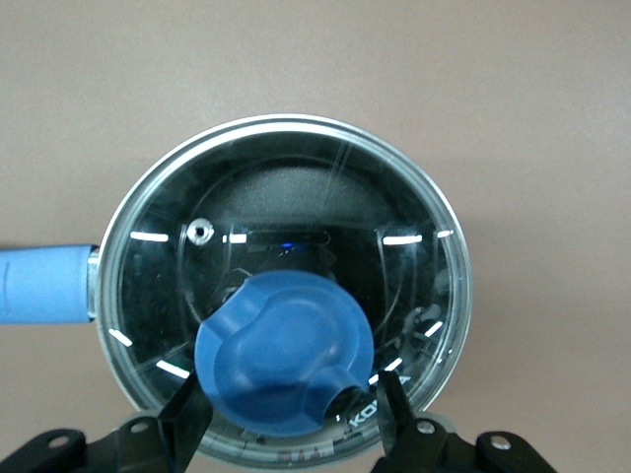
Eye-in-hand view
Operator: If a waterline drawn on the image rose steadily from its bottom edge, which of the lid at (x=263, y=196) or the blue knob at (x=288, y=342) would it reach last?
Robot: The lid
Operator: After rotating the image 180 degrees, would the blue knob be shown lower than the lid?
Robot: No
